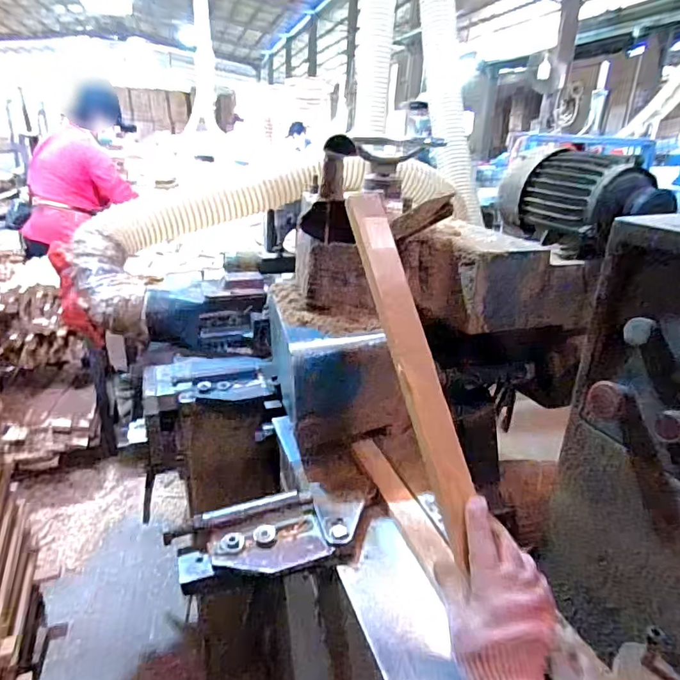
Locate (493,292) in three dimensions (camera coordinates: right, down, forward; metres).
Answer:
(0.247, -0.076, 0.791)

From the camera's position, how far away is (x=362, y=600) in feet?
1.843

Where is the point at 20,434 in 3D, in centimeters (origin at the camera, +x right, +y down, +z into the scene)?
(-113.3, 33.5, 174.4)

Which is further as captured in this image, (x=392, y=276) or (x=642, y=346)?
(x=392, y=276)

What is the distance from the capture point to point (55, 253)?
1.083 metres

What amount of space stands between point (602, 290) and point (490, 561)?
29.8 centimetres

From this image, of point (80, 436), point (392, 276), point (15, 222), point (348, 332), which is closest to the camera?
point (392, 276)

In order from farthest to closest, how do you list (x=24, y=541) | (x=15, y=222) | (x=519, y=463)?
1. (x=15, y=222)
2. (x=24, y=541)
3. (x=519, y=463)

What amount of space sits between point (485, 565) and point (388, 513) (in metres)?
0.218

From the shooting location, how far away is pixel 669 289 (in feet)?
1.484

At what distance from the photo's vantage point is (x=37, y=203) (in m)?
2.156

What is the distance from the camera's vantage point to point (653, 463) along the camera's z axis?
484 millimetres

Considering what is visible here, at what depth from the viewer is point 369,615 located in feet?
1.787

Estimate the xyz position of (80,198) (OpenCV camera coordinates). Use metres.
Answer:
(-1.165, -0.633, 2.204)

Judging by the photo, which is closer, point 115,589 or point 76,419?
point 115,589

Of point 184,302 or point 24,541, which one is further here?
point 24,541

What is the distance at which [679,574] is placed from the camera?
0.472 metres

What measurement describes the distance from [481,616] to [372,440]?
0.374m

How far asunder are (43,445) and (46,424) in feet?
0.286

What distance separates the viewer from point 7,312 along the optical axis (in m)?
1.671

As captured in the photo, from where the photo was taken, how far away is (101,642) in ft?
4.409

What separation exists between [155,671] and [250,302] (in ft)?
3.238

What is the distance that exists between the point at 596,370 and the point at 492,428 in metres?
0.515
